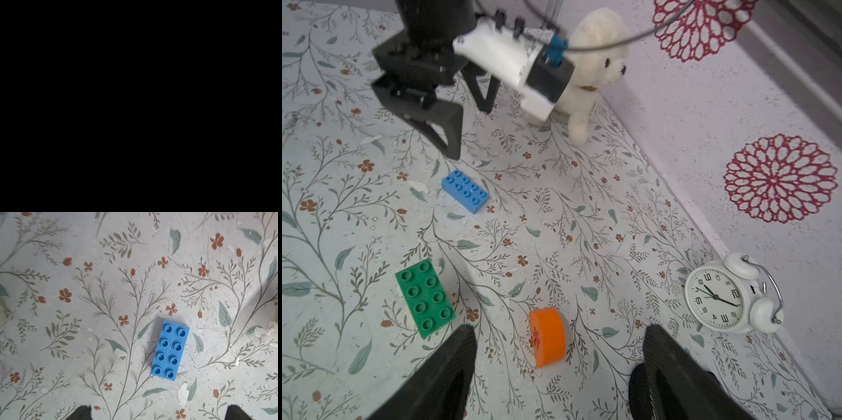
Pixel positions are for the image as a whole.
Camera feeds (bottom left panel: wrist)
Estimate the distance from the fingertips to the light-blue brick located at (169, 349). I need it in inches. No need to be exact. 4
